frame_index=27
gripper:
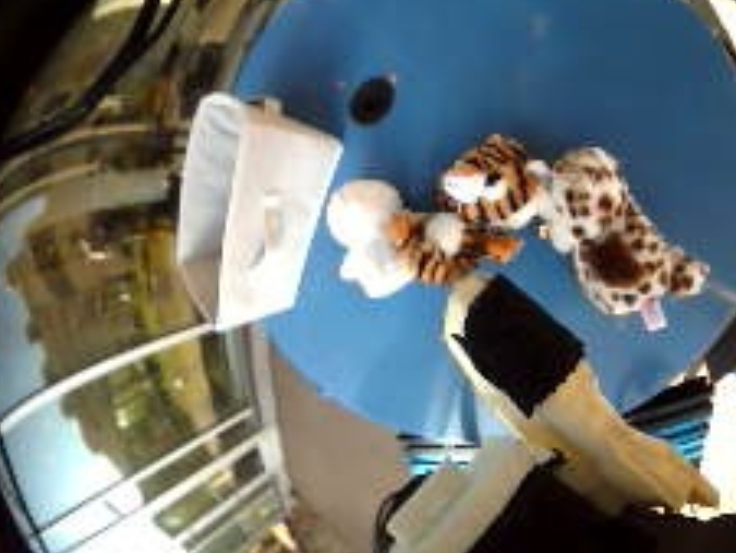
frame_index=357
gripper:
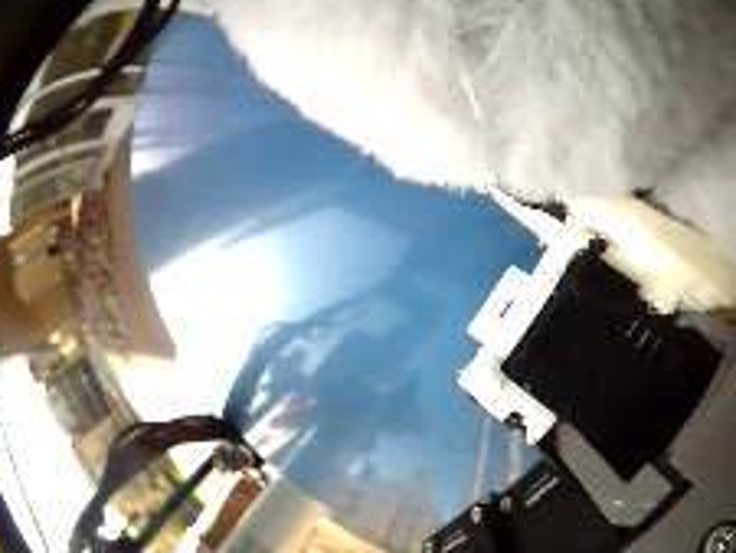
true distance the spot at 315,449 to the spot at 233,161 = 20.0 cm
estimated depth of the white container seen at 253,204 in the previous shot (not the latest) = 30.4 cm
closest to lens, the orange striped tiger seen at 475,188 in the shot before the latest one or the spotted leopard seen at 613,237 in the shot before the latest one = the spotted leopard
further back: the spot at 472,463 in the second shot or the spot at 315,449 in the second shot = the spot at 315,449 in the second shot
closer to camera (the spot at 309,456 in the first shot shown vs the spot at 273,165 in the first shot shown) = the spot at 273,165 in the first shot shown
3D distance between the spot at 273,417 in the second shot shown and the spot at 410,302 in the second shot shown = 16.1 cm
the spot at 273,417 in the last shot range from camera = 17.8 cm
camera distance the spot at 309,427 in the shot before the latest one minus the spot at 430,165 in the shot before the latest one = 179.5 cm
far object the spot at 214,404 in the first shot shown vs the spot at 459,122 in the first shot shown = the spot at 214,404 in the first shot shown
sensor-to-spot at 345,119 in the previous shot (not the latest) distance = 35.3 cm
